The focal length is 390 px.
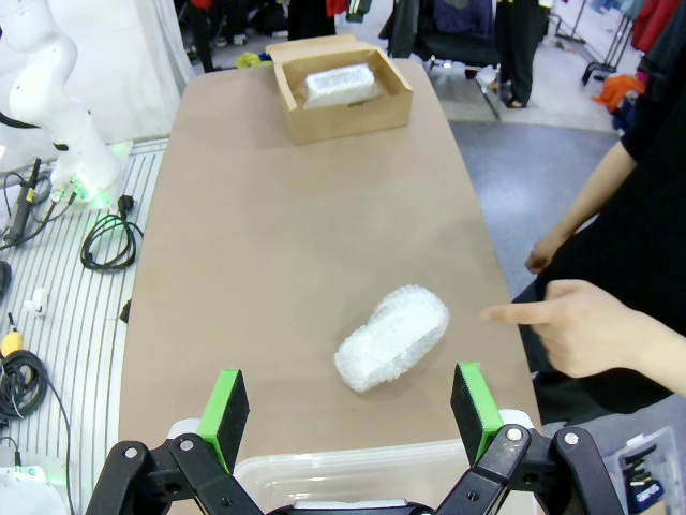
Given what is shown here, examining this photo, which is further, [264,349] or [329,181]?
[329,181]

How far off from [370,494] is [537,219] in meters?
1.74

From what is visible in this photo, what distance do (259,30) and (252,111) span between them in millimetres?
2387

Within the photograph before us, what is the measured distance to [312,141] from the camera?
73.8 cm

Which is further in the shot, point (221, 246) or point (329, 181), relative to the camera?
point (329, 181)

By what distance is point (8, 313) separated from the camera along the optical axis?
2.185 feet

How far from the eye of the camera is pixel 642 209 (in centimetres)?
41.6

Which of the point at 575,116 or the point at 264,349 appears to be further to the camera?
the point at 575,116

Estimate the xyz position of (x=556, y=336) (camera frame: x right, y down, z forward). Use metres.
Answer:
(0.194, 0.064, 0.317)

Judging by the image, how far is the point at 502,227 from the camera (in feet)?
5.79

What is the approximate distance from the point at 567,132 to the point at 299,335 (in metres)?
2.43

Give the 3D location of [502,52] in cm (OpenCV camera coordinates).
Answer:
(96.9, -130.9, 201.4)

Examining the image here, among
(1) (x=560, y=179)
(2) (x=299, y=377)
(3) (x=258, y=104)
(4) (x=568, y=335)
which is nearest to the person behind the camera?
(4) (x=568, y=335)

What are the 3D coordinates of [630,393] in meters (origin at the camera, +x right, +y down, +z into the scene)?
(0.482, 0.214, 0.507)

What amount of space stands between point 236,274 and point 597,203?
2.060ft

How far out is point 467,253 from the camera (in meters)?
0.61

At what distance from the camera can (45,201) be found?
0.85 metres

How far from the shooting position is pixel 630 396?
1.672 feet

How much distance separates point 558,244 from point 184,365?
0.70 m

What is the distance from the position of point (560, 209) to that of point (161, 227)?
1903mm

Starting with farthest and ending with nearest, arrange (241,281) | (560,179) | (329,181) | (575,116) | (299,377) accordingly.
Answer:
1. (575,116)
2. (560,179)
3. (329,181)
4. (241,281)
5. (299,377)

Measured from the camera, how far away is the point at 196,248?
2.014 ft

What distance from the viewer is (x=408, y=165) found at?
71.0 cm
